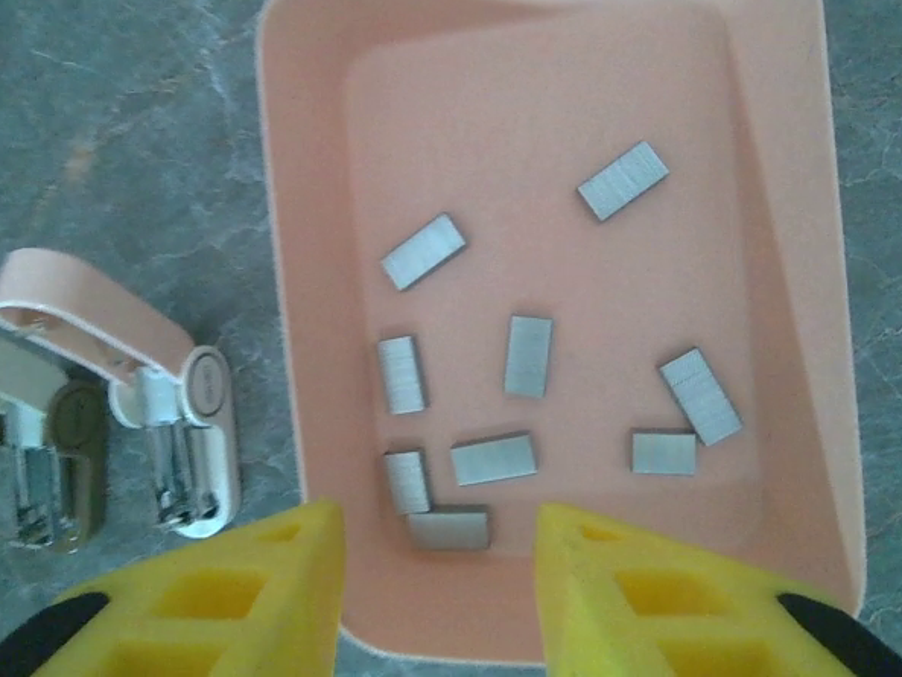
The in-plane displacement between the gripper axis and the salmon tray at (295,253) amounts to 1.5 inches left and 0.6 inches up.
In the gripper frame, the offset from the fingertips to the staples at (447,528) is 0.1 inches right, 2.8 inches down and 2.7 inches forward.
